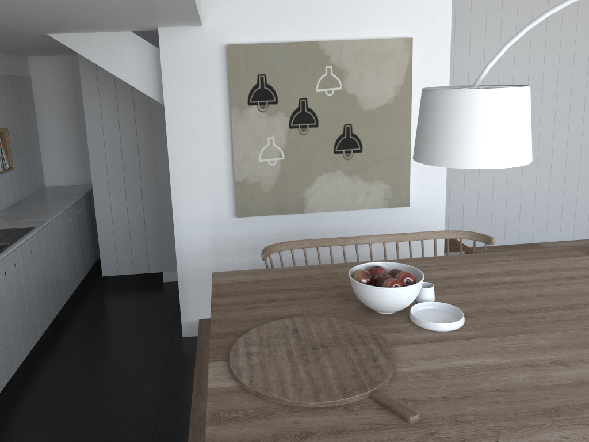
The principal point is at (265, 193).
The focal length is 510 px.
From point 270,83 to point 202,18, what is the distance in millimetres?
638

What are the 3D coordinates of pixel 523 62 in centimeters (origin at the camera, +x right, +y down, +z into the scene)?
(251, -128, 496)

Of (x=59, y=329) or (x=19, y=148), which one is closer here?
(x=59, y=329)

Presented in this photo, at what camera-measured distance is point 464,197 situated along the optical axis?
5182 mm

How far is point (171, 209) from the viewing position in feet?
16.2

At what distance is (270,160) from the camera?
3.65 metres

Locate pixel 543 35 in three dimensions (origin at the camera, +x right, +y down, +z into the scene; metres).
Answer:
(2.69, -1.53, 4.92)

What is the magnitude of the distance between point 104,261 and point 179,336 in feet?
4.79

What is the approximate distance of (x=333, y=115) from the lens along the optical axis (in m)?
3.63

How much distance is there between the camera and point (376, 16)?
3576 mm

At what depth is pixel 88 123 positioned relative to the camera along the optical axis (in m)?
4.72

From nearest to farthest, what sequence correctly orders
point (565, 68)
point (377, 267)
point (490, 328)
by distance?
point (490, 328), point (377, 267), point (565, 68)

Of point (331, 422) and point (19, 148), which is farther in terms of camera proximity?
point (19, 148)

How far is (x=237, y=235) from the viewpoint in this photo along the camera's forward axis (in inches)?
150

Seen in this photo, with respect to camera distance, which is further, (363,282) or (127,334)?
(127,334)

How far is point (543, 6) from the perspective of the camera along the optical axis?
487 cm

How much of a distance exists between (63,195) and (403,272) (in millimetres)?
3950

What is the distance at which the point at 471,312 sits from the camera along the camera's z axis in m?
2.14

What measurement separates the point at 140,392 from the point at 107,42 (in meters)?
2.38

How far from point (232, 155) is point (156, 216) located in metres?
1.59

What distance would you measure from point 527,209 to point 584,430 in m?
4.31

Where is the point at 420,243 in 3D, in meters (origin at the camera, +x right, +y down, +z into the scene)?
(1.20, 0.39, 3.94)

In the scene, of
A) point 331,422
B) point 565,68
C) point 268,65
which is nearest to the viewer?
point 331,422
